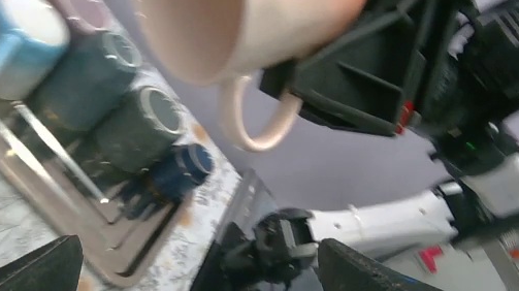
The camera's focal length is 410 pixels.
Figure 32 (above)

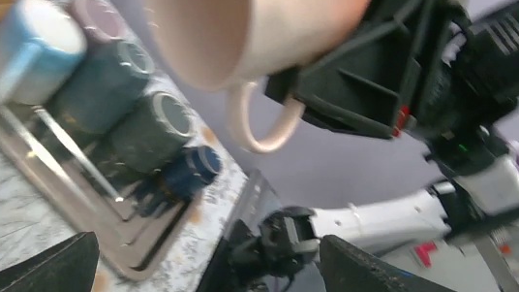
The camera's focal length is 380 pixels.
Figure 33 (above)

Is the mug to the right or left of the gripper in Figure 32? left
